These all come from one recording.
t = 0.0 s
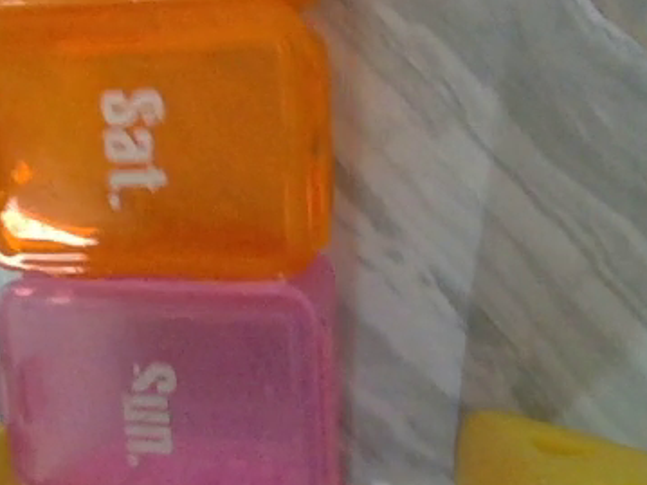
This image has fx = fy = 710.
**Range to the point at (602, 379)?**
9.6 cm

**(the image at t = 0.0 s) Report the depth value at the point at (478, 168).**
9.2 cm

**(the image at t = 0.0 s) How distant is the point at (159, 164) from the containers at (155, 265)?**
1.1 cm

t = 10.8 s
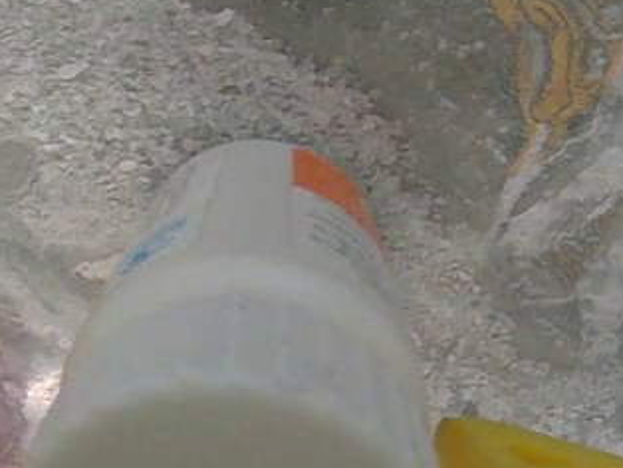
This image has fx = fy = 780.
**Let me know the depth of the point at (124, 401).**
6.6 cm

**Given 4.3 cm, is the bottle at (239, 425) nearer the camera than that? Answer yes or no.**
No

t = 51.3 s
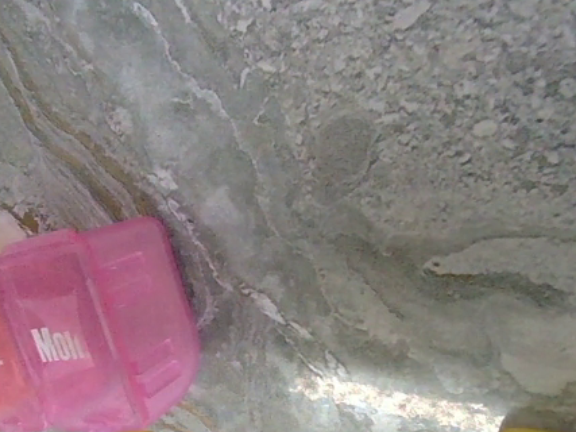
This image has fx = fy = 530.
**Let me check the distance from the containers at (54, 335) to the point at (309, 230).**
5.2 cm

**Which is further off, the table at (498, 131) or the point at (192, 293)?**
The point at (192, 293)

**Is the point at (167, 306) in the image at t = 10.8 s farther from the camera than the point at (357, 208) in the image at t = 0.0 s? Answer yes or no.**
No

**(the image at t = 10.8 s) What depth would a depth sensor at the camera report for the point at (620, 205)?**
14.8 cm

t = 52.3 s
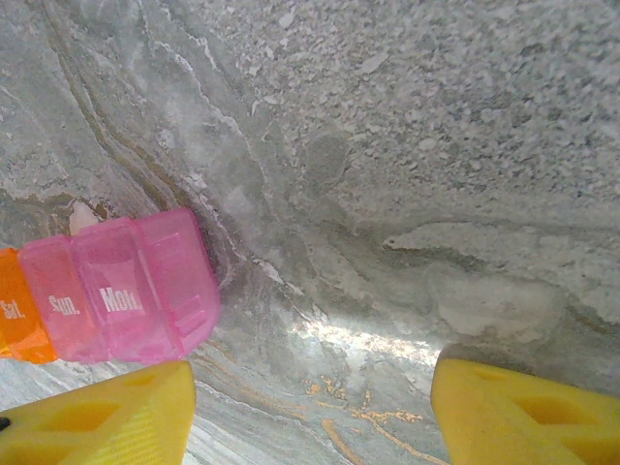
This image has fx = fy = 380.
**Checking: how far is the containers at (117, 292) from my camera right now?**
9.9 cm

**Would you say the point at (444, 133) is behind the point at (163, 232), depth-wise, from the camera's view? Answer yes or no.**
No

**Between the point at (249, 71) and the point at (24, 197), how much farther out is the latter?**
5.5 cm

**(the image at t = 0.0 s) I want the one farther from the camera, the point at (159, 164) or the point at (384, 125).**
The point at (384, 125)

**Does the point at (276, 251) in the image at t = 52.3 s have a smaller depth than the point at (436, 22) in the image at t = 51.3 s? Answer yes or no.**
No

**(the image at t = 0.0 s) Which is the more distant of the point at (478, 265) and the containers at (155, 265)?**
The point at (478, 265)

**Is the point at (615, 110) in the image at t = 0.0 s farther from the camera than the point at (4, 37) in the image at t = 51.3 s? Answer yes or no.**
No

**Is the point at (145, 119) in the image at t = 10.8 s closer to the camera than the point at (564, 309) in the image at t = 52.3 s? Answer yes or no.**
No

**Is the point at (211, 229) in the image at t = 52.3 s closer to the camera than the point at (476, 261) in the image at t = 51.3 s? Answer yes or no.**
No

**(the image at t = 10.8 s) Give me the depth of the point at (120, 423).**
6.6 cm

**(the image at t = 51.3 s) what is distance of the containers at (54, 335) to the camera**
10.1 cm

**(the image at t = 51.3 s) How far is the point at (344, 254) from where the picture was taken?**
9.4 cm

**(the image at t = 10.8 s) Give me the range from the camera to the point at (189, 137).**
14.1 cm

